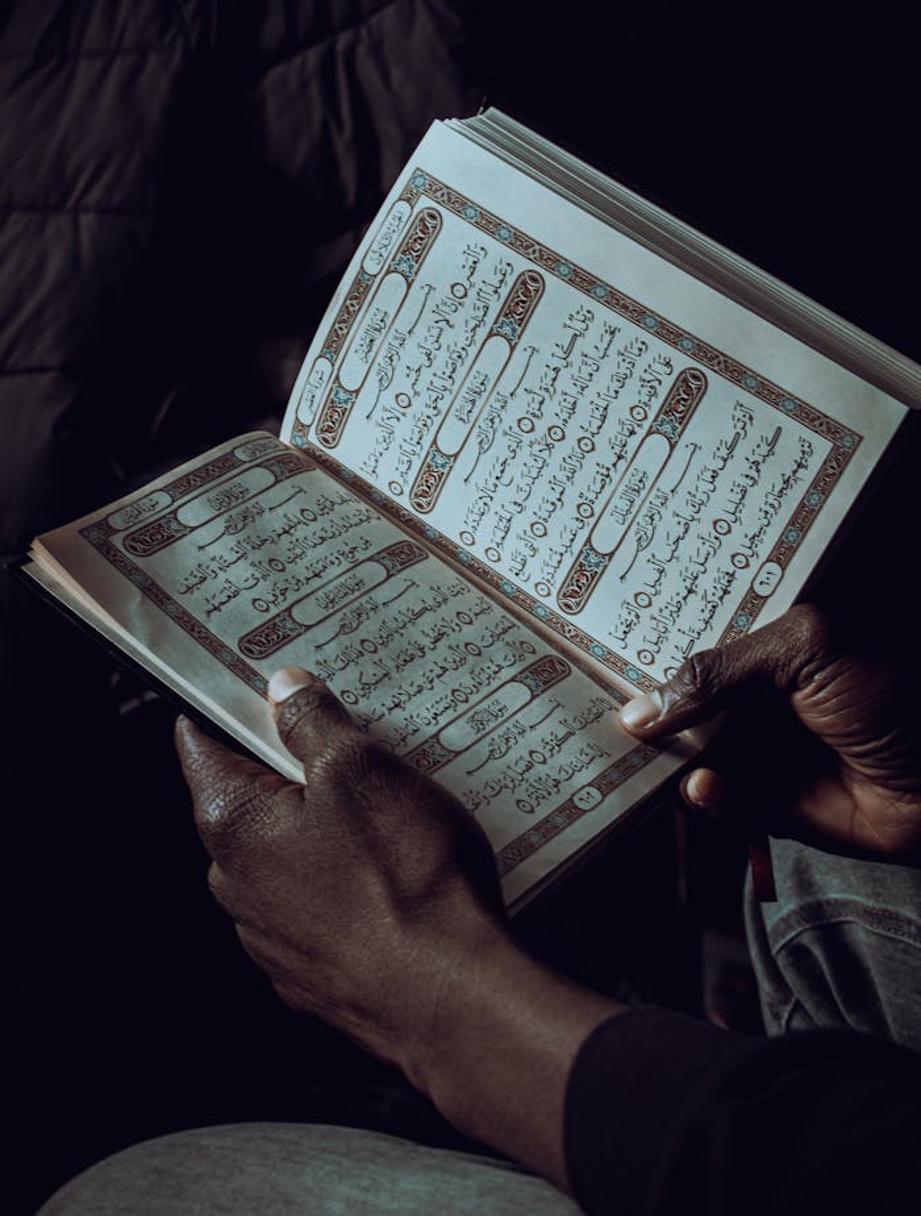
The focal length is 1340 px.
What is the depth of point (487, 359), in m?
0.449
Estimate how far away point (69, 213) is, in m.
0.533
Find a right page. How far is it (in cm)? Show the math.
Pixel: (583, 413)
Opposite edges: (351, 271), (815, 561)
Apparent size = √((815 − 351)² + (561 − 271)²) = 547 px
True size ≈ 18.0 cm
Distance = focal length × true size ÷ apparent size = 1340 × 18.0 ÷ 547 = 44.1 cm
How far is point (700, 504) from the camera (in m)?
0.434
